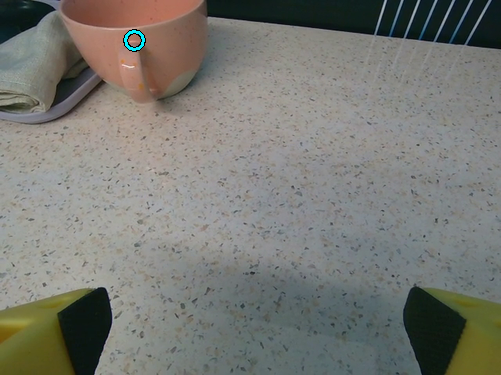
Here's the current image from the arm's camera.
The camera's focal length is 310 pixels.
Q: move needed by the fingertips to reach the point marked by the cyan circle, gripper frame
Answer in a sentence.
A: The gripper-frame move from the fingertips to the point marked by the cyan circle is 87 mm left, 73 mm up and 176 mm forward.
